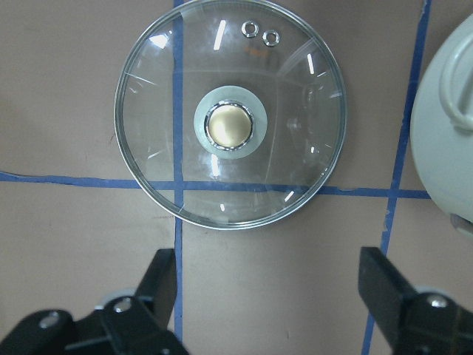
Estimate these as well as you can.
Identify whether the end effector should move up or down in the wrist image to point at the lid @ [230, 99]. Up
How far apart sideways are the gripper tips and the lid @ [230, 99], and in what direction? Left by 25 mm
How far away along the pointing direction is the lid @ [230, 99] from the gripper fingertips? 163 mm
